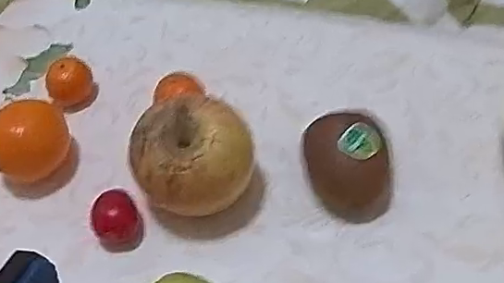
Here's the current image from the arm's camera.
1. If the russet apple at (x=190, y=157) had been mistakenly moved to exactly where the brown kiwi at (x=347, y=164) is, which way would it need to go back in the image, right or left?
Left.
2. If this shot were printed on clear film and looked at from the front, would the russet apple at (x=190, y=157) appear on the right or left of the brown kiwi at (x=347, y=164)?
Left.
